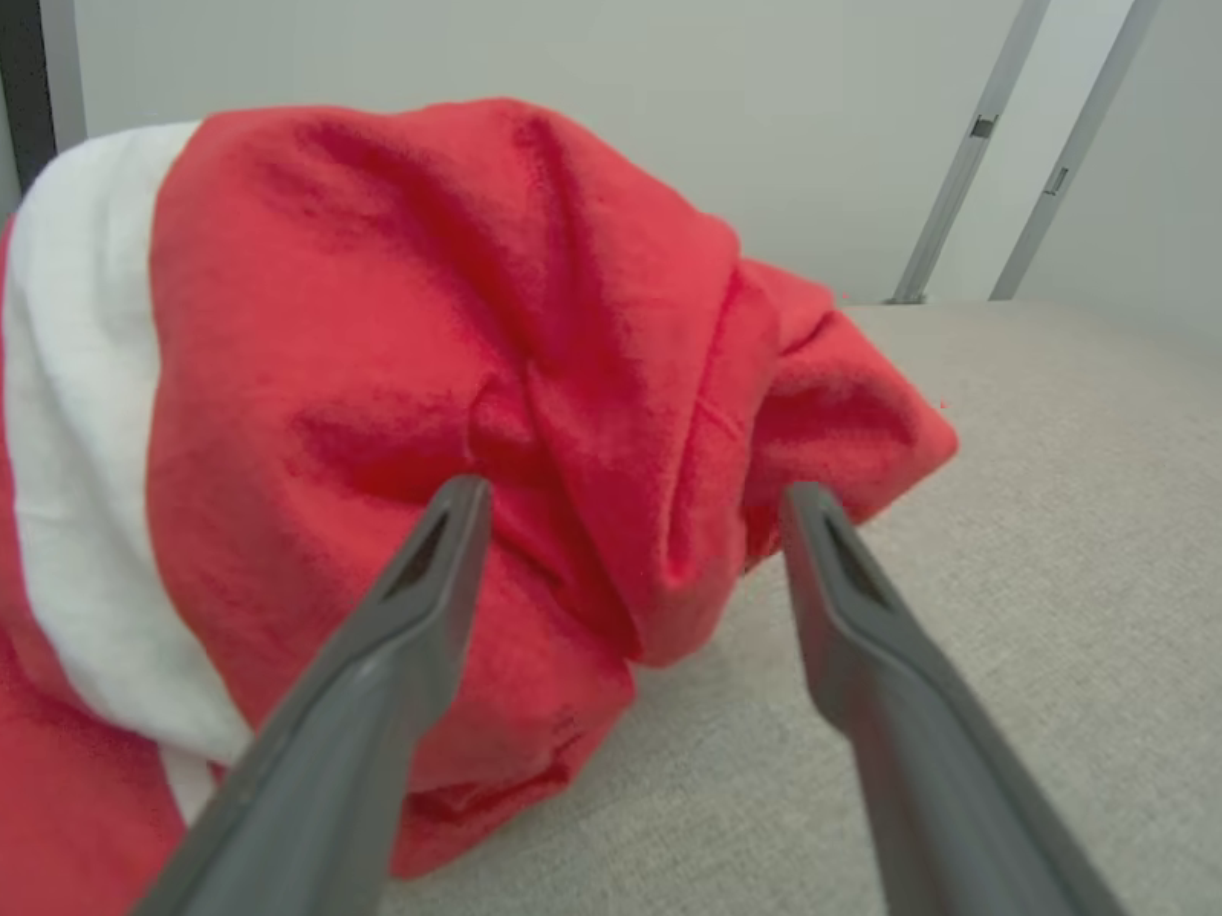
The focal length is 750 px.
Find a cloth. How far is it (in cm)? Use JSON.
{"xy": [331, 306], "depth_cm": 12.2}
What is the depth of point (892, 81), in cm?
88.1
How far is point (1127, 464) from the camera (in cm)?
41.6
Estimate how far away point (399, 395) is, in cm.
12.1
